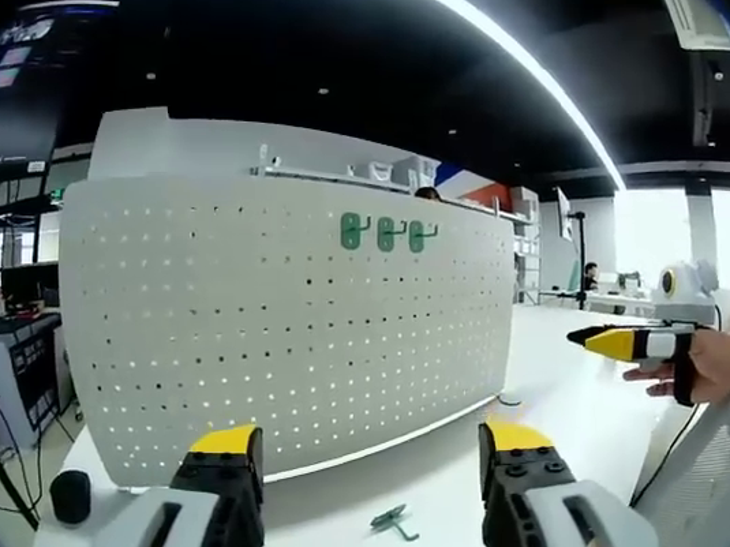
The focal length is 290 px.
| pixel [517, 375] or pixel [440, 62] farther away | pixel [440, 62] |
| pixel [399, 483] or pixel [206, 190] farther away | pixel [399, 483] |
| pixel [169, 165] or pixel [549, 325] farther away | pixel [169, 165] |
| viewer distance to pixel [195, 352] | 25.3 centimeters |
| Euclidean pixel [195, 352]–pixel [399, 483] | 29.1 centimeters |
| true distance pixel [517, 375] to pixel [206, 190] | 75.3 centimeters |
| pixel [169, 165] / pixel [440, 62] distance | 258.5 centimeters |
